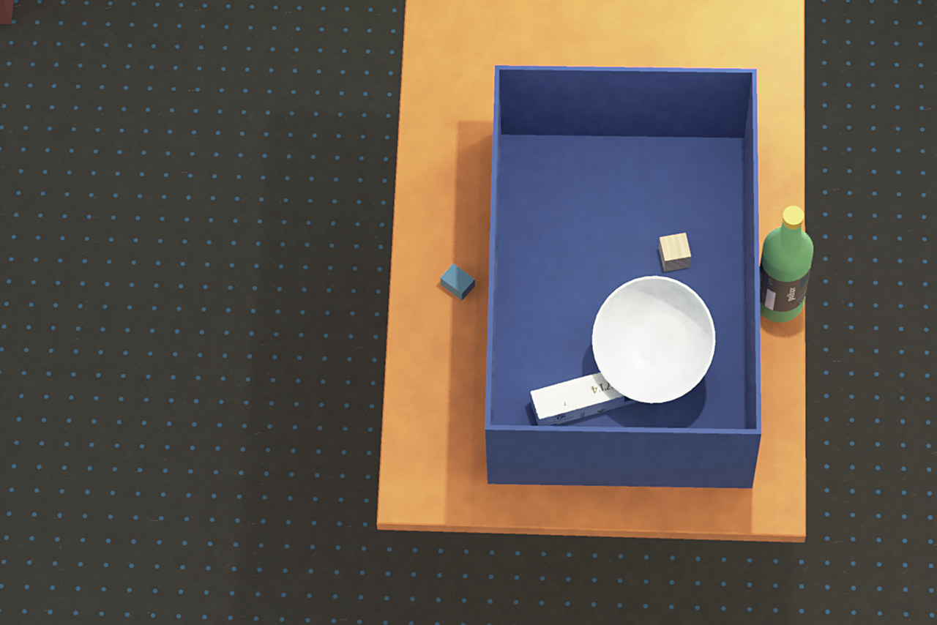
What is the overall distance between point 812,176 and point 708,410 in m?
1.266

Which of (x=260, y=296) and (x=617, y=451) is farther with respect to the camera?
(x=260, y=296)

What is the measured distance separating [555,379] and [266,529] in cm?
104.5

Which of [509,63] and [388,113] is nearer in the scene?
[509,63]

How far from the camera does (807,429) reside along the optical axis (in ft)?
19.029

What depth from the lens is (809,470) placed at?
18.923 feet

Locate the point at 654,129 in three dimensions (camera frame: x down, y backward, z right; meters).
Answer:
(-0.288, -5.018, 0.294)

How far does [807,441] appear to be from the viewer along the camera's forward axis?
5791 millimetres

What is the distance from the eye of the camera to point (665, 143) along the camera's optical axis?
5035 millimetres

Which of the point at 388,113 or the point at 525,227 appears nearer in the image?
the point at 525,227

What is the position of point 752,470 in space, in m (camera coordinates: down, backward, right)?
(0.236, -4.730, 0.422)

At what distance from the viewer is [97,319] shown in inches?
233.13

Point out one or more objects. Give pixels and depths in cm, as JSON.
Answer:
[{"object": "bowl", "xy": [654, 339], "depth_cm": 483.0}]

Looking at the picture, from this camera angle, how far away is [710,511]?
15.691 ft

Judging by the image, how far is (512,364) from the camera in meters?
4.885

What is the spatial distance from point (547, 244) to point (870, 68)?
135.7 cm

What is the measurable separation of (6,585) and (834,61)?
1.859 meters

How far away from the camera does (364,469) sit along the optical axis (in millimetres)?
5787
